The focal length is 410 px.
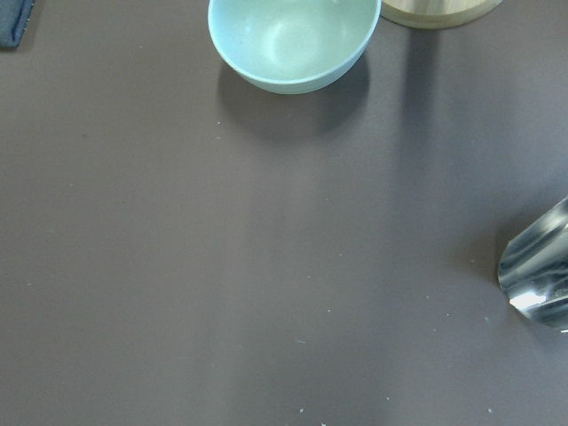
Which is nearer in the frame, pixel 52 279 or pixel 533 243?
pixel 533 243

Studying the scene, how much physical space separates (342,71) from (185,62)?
158 millimetres

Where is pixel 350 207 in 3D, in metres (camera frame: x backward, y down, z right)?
(-0.332, -0.004, 0.053)

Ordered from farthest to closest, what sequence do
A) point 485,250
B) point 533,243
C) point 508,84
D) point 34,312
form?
point 34,312
point 508,84
point 485,250
point 533,243

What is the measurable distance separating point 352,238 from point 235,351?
0.129 meters

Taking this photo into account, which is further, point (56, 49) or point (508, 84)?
point (56, 49)

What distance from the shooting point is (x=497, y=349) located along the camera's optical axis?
0.294m

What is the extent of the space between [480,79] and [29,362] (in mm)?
446

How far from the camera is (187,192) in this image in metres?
0.357

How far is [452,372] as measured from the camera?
29.5 centimetres

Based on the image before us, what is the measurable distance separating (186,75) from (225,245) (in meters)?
0.165

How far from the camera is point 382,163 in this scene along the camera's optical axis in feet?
1.100

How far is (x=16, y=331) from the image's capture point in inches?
13.98

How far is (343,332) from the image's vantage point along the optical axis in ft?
1.026

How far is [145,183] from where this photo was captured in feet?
1.199

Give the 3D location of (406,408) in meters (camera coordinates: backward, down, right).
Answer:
(-0.295, 0.142, 0.088)

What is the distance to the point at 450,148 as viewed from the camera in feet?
1.080

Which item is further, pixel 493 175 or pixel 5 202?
pixel 5 202

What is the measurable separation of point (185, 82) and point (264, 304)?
21.6cm

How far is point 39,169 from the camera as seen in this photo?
1.266ft

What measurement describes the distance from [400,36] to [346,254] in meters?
0.195

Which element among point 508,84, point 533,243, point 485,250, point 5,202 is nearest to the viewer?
point 533,243

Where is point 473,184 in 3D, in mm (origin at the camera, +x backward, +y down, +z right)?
(-320, -21, 147)
